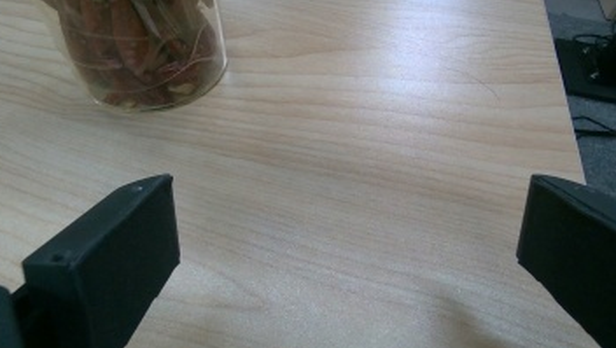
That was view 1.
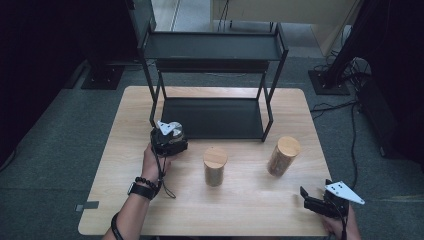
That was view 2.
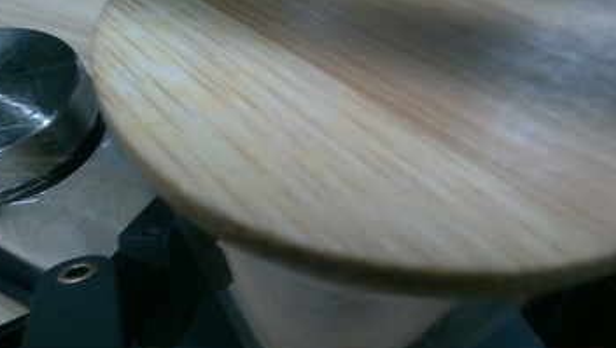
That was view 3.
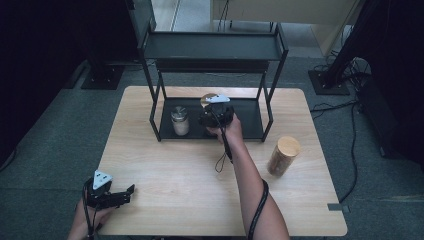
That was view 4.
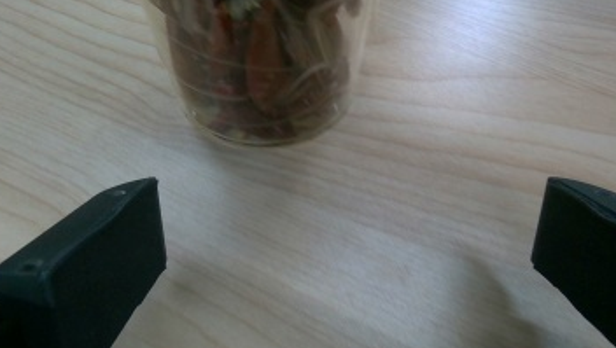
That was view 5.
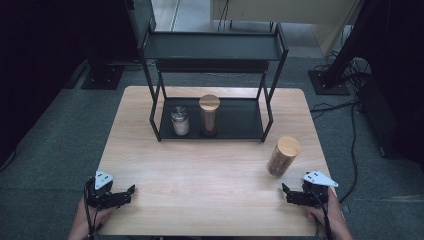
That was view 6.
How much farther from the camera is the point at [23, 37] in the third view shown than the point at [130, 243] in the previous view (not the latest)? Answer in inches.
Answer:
1.8 in
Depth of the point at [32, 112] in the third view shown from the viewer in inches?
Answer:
about 4.1 in
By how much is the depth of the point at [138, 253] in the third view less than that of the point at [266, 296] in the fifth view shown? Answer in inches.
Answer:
1.1 in
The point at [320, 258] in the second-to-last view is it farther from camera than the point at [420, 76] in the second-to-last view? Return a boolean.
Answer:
false
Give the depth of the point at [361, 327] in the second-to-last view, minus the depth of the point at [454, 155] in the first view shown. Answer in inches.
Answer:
-1.9 in
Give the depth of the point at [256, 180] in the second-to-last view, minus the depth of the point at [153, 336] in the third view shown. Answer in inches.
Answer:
1.6 in
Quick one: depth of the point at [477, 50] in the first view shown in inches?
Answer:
about 7.4 in
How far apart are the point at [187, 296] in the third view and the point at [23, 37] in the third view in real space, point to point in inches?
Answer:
about 4.0 in
